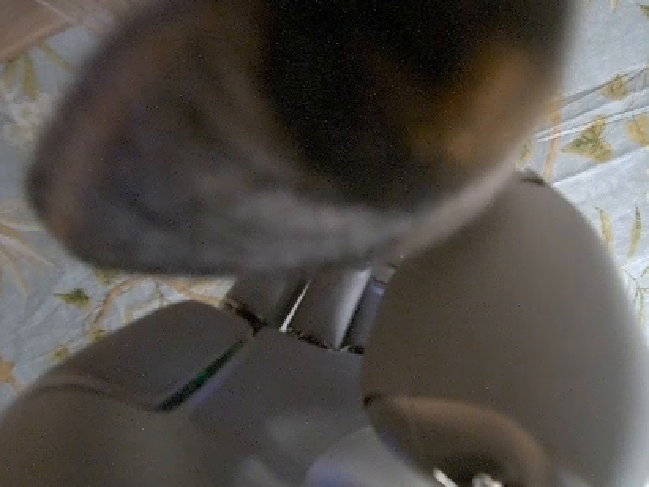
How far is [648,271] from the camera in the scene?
37.2cm

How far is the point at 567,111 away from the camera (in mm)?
346

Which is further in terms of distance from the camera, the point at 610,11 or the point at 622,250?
the point at 622,250

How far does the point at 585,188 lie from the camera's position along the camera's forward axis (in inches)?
14.18

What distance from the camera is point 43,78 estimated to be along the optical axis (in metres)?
0.397

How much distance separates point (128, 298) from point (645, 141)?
605 millimetres

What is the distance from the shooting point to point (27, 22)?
1.136 feet

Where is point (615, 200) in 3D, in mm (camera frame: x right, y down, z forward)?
(340, -49, 359)

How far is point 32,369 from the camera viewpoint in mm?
476

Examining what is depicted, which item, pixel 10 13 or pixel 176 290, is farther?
pixel 176 290

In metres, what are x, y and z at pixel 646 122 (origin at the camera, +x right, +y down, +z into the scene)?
(0.356, -0.126, 0.338)

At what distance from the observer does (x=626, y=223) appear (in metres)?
0.363

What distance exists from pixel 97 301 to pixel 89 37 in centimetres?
24.6

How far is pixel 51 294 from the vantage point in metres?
0.451

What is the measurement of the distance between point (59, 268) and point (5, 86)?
0.164m

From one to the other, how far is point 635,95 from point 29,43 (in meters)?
0.589
